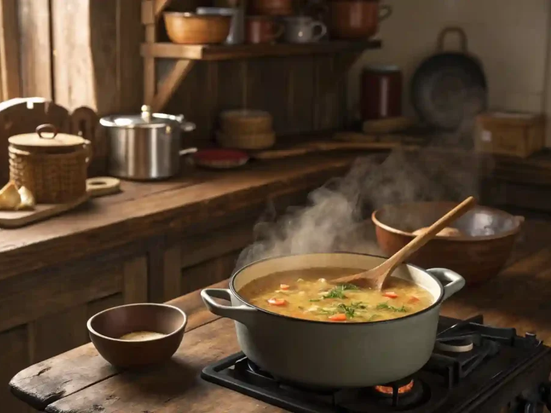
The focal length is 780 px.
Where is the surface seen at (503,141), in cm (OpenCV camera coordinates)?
(93, -26, 321)

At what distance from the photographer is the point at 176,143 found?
265 cm

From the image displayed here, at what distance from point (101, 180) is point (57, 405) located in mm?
1482

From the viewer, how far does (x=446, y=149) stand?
130 inches

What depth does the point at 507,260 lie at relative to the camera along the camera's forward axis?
6.19 ft

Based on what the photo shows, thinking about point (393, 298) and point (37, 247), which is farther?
point (37, 247)

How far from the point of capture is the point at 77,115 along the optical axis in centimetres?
259

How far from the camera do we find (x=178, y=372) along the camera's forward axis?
4.03ft

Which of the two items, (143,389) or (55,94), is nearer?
(143,389)

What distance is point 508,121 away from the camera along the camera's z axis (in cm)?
317

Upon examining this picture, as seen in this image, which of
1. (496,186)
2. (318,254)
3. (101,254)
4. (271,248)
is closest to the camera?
(318,254)

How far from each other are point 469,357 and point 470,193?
2178 millimetres

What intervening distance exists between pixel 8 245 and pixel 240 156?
1.17 meters

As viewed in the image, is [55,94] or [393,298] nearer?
[393,298]

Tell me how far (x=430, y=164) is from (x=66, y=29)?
5.06 feet

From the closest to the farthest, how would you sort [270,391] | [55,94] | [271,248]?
[270,391] → [271,248] → [55,94]

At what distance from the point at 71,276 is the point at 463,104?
7.06ft

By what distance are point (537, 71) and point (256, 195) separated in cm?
152

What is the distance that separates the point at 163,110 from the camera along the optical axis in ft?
9.53

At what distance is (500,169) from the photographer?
10.5ft

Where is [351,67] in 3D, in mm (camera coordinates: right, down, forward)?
(378, -691, 3889)

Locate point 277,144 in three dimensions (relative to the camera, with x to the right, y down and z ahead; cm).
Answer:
(1, -26, 327)

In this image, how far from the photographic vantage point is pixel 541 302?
1.62 meters
